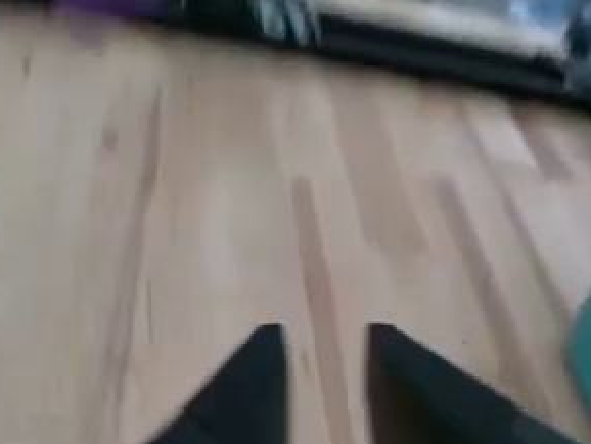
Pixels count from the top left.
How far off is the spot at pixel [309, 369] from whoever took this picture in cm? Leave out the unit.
33.2
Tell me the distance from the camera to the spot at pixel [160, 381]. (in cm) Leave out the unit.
30.2
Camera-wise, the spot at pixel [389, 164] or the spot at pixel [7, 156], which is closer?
spot at pixel [7, 156]
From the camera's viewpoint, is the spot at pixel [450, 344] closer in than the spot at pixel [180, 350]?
no
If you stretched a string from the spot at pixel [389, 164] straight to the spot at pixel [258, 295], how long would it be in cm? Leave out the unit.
17.8
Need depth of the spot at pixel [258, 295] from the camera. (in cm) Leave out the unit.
35.9
